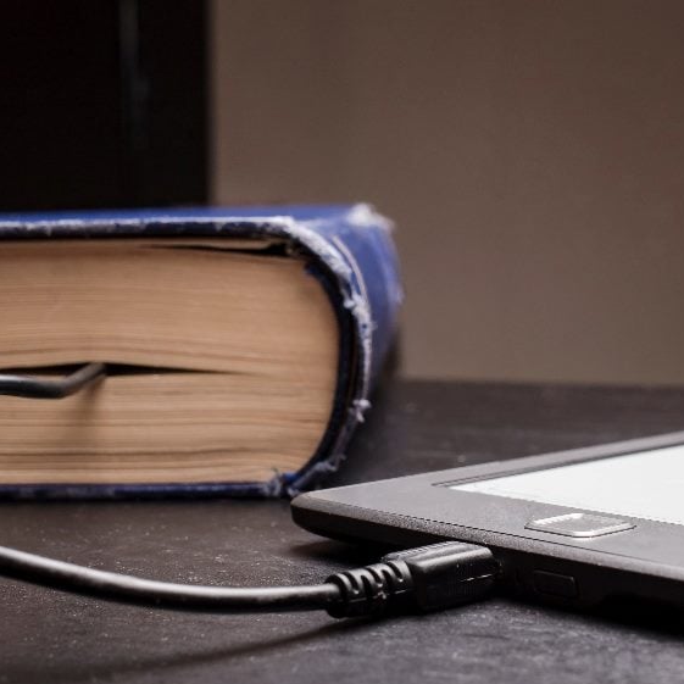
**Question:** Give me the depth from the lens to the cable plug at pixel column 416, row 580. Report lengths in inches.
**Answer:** 11.5in

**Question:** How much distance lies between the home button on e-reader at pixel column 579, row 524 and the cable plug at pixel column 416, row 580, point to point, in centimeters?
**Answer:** 3.1cm

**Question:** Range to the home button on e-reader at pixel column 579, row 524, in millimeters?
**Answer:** 303mm

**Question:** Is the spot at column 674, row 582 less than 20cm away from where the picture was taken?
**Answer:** no

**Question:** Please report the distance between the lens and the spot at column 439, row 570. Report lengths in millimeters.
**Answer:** 293mm

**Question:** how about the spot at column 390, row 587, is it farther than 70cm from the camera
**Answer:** no

